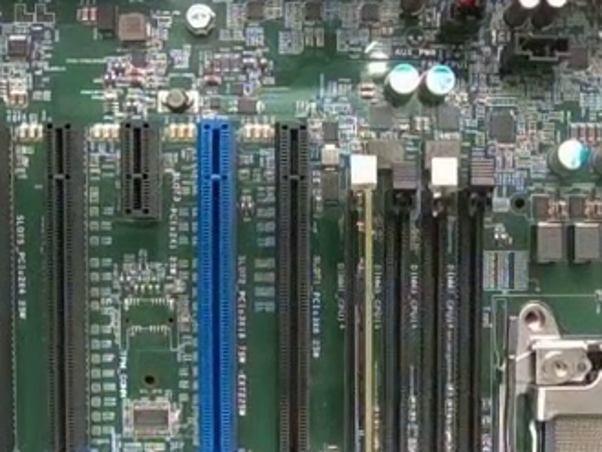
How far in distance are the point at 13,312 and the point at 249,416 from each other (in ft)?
0.233

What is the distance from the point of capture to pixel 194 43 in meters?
0.203

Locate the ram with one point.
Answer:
(368, 365)

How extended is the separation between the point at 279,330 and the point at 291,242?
0.96 inches

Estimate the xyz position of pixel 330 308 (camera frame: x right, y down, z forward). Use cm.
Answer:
(0.8, 2.3, 20.0)

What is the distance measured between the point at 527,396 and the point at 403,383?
3.5 cm

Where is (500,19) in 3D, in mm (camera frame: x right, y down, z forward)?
(56, -57, 200)

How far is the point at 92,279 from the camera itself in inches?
7.93

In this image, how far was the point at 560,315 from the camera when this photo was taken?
7.81 inches

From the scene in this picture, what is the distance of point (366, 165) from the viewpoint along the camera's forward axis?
18.2 centimetres

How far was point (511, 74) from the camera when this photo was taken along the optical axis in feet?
0.659

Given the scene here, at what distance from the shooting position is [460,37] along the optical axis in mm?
199

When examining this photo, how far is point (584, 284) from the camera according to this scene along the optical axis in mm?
199

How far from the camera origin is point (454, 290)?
0.198 metres

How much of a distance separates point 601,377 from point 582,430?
16 millimetres
